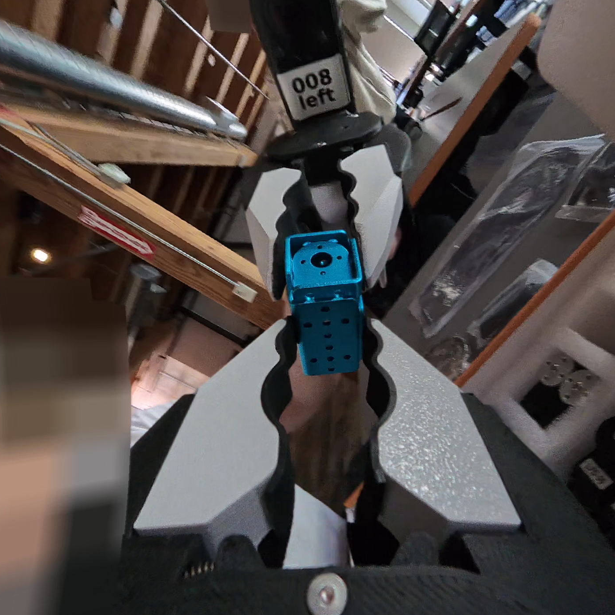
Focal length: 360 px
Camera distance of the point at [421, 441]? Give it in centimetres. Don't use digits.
seven centimetres

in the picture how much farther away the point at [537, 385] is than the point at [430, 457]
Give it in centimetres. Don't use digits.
thirteen centimetres

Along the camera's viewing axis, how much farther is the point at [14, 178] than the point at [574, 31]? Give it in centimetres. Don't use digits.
two hundred fourteen centimetres

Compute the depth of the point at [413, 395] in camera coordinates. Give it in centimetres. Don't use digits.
nine centimetres

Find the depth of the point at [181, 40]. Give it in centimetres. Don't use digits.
four hundred eighty-nine centimetres

